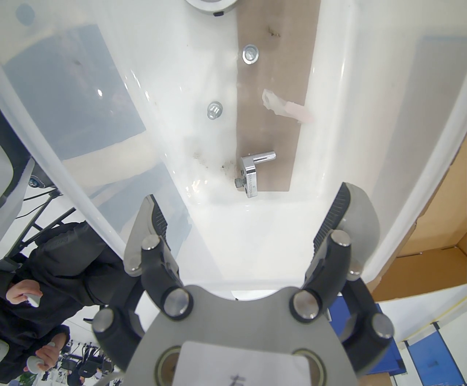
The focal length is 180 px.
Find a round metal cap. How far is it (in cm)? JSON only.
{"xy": [250, 53], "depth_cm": 13.2}
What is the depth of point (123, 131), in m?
0.13
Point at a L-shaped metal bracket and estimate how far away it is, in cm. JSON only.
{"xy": [252, 174], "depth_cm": 17.1}
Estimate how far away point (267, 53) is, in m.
0.13
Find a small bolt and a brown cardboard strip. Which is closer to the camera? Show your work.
Small bolt: pixel (214, 110), depth ≈ 15.7 cm
Brown cardboard strip: pixel (277, 21), depth ≈ 12.0 cm
Comparison: 12.0 < 15.7
Closer to the camera: brown cardboard strip
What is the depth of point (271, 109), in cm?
15.7
